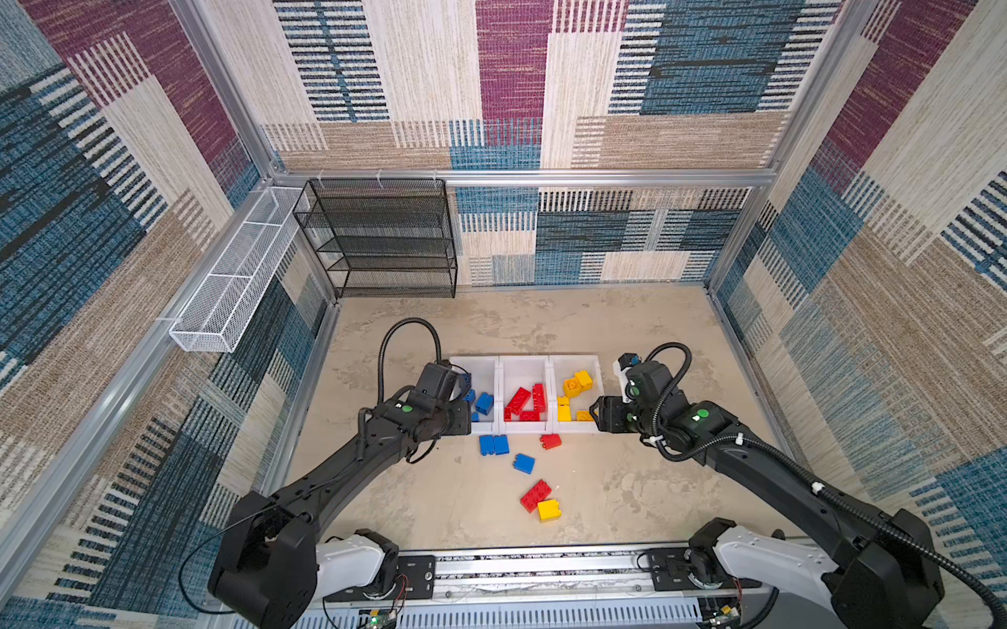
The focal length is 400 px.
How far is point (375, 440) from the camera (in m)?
0.54
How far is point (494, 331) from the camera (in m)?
1.13
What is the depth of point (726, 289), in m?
1.20
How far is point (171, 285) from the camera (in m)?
0.68
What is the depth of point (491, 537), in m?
0.80
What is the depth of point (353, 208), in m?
1.04
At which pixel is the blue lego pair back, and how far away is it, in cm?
(496, 445), 89.9 cm
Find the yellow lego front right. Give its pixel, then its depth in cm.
(549, 509), 80.6 cm
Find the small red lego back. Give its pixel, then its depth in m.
(549, 442), 0.907 m
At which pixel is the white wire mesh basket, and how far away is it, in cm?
(216, 317), 71.3 cm
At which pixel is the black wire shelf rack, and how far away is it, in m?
(374, 237), 1.115 m
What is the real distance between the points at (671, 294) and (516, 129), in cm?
68.4
